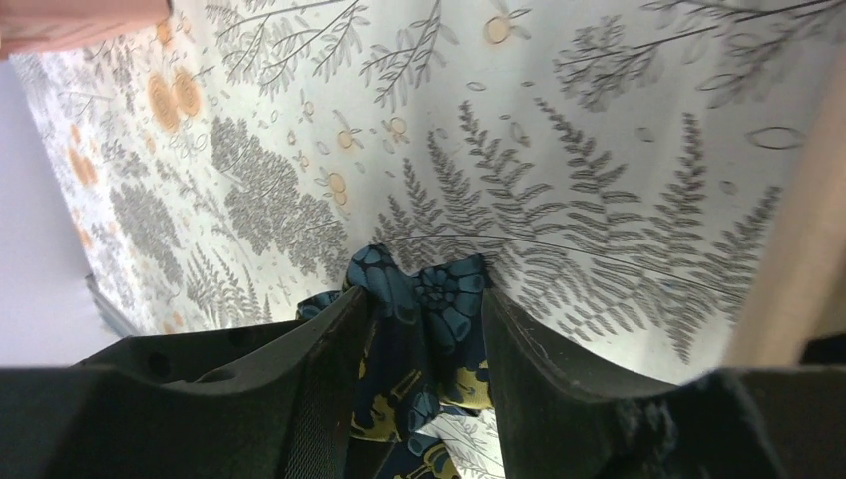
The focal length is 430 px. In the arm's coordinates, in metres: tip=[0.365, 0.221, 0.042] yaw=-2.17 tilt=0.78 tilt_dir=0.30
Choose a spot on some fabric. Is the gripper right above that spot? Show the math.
Fabric: at (559, 137)
Spot straight below the gripper: (466, 269)
Offset right in the picture ≈ 0.028 m
Offset up in the picture ≈ 0.053 m
Picture right, in the arm's axes = (cos(yaw), sin(yaw)) = (cos(-2.17), sin(-2.17)) = (-0.564, -0.826)
Picture up, in the arm's axes = (-sin(yaw), cos(yaw)) = (0.826, -0.564)
Move = offset right * picture right + offset up * picture up = 0.028 * (-0.564, -0.826) + 0.053 * (0.826, -0.564) = (0.028, -0.053) m
Goal = tip + move = (0.365, 0.221) + (0.028, -0.053) = (0.393, 0.168) m
Length of the move = sqrt(0.028^2 + (-0.053)^2) = 0.060 m
Lined up (within 0.02 m)? 0.060 >= 0.02, so no
